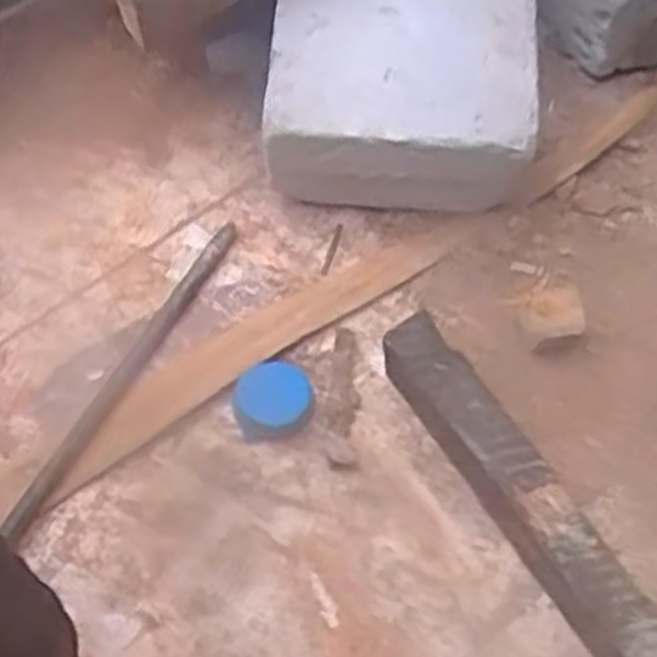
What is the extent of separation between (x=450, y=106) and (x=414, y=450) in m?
0.245

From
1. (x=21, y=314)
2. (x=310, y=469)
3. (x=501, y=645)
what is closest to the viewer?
(x=501, y=645)

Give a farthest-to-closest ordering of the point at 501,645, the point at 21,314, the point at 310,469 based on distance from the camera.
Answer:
the point at 21,314
the point at 310,469
the point at 501,645

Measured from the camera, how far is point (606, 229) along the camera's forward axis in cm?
74.7

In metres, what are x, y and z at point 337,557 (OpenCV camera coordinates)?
(0.006, 0.156, 0.641)

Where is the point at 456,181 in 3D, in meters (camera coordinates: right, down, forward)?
(0.095, -0.108, 0.706)

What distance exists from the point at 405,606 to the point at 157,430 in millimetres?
221

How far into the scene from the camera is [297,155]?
696 millimetres

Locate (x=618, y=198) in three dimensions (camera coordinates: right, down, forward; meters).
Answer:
(0.230, -0.103, 0.751)

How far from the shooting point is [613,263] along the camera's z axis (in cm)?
73.5

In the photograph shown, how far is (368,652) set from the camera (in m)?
0.608

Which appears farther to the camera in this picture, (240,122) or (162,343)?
(240,122)

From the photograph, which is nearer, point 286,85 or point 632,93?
point 286,85

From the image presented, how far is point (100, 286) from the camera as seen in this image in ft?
2.486

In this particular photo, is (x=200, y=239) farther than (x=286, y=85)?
Yes

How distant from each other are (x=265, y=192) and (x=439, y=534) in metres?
0.311

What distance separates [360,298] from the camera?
731 millimetres

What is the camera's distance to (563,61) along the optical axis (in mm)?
845

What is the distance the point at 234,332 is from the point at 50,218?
0.192 metres

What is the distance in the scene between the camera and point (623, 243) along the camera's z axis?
74.1 cm

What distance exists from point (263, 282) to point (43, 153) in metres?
0.237

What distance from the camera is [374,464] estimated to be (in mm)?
673

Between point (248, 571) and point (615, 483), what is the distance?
259mm
